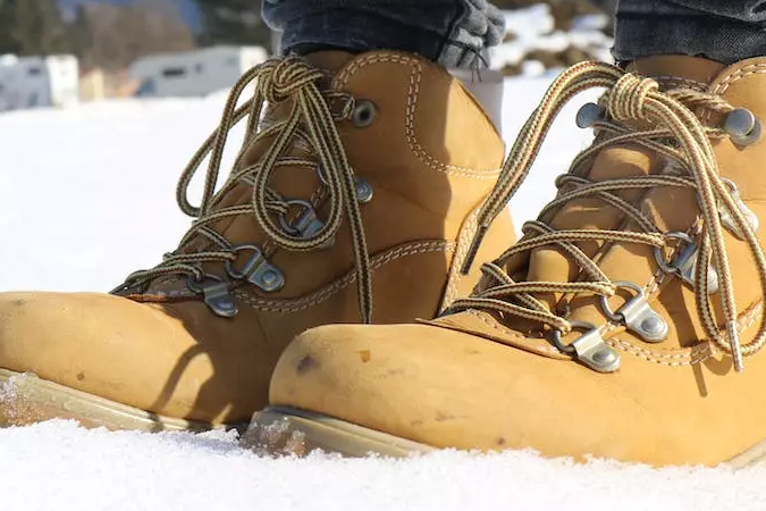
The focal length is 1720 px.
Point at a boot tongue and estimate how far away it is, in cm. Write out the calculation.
Pixel: (649, 201)
Edges: (571, 317), (696, 58)
Apparent size = √((696 − 571)² + (317 − 58)²) = 288 px
True size ≈ 11.9 cm
Depth = focal length × true size ÷ apparent size = 1720 × 11.9 ÷ 288 = 71.1 cm
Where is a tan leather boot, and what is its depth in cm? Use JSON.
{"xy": [644, 290], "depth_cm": 68.6}
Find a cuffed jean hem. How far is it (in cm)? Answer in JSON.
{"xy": [737, 42], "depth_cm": 72.4}
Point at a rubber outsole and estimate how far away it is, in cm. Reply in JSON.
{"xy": [765, 451], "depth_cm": 68.6}
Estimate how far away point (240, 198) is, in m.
0.82
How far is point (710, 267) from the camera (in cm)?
69.2
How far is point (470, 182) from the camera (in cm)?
82.5
